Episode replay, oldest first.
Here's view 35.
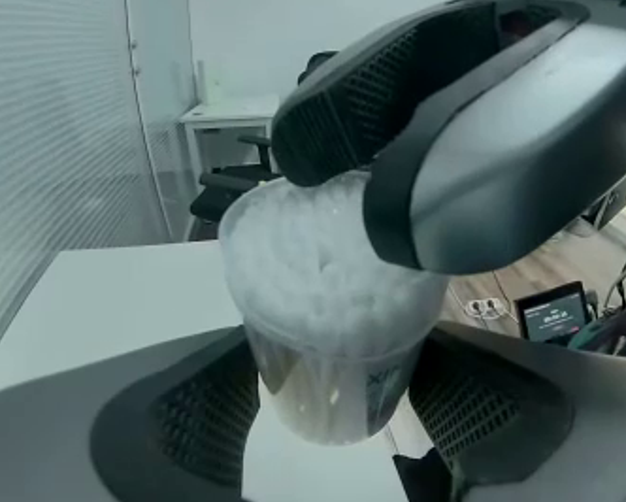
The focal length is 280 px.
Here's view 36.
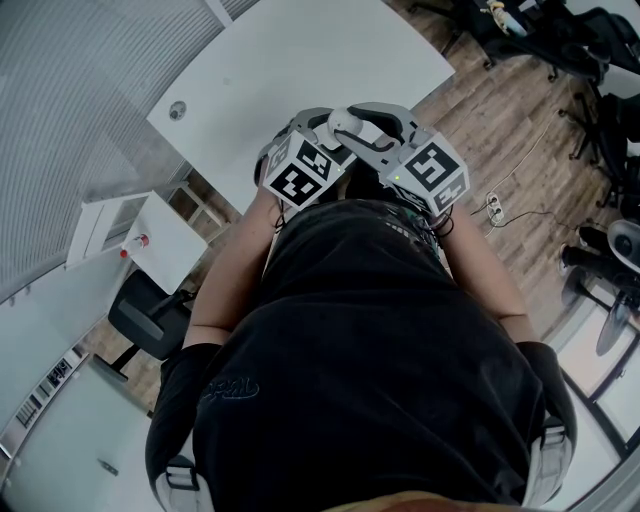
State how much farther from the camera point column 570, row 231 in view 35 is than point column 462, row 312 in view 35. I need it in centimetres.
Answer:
49.5 cm.
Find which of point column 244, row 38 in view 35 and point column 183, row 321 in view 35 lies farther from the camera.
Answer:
I'd go with point column 244, row 38 in view 35.
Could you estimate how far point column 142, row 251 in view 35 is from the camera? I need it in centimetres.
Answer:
58.1 cm from the camera.
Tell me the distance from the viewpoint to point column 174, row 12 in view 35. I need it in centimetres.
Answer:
The depth is 119.7 cm.
